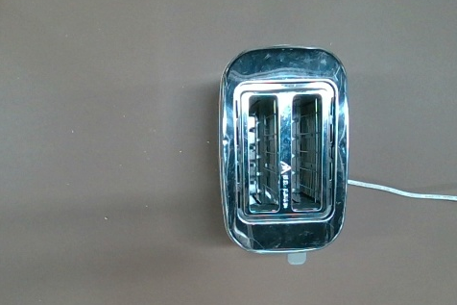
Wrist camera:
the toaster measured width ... 15.4 centimetres.
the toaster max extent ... 24.5 centimetres.
